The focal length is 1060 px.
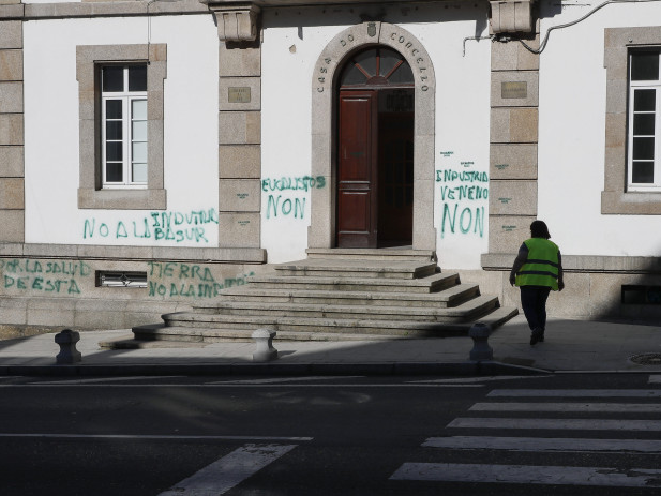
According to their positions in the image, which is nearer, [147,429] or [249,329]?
[147,429]

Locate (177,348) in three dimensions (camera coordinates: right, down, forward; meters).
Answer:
(-2.14, 1.41, 14.83)

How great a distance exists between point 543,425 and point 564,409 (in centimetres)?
84

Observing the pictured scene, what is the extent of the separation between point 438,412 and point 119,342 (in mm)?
7119

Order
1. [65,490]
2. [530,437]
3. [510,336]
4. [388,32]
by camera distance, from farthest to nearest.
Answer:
[388,32], [510,336], [530,437], [65,490]

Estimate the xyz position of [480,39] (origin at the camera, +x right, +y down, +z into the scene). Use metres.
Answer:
(2.36, -3.29, 16.80)

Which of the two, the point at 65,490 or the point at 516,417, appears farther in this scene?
the point at 516,417

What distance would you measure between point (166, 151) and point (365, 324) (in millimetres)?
5314

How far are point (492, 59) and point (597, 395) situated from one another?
25.5 ft

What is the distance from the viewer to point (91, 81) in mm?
18346

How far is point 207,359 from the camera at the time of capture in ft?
44.4

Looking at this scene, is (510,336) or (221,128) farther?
(221,128)

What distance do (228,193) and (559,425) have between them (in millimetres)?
10051

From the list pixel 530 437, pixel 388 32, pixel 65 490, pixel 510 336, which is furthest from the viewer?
pixel 388 32

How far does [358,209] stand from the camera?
1786cm

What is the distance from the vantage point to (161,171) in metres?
18.2

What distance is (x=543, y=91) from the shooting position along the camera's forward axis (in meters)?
16.5

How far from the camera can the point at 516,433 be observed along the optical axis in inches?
334

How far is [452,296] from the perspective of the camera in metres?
15.4

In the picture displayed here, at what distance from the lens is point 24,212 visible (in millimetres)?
18852

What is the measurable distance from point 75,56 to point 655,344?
35.7 feet

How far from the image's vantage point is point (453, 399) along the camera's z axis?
1029 centimetres

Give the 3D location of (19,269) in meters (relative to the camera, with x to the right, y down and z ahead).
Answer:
(-5.56, 0.38, 18.91)
